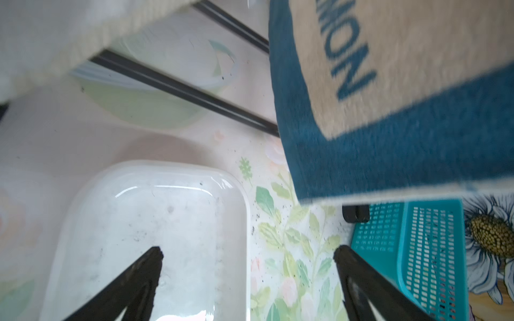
how much further forward from the jaw tips to the white tray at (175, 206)
a: 29 mm
b: 74 mm
c: 118 mm
d: 46 mm
c: 118 mm
Does aligning the hand with the white tray involve moving right?
a: No
b: Yes
a: No
